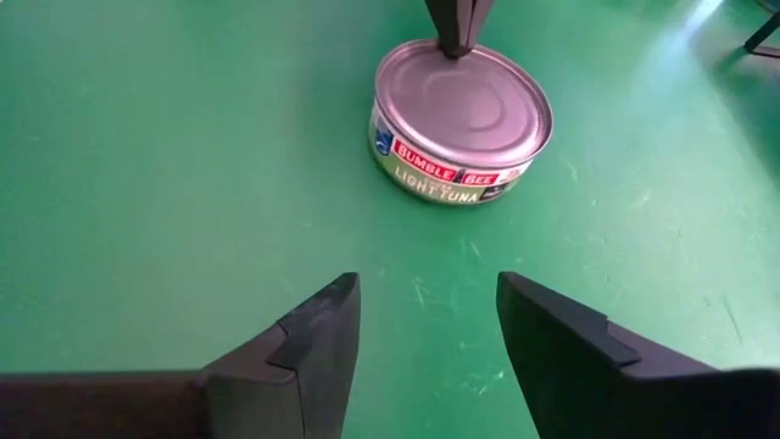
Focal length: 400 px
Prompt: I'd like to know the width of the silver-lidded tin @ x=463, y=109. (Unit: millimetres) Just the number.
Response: 84

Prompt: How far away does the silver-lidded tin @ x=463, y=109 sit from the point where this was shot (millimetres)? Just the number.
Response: 184

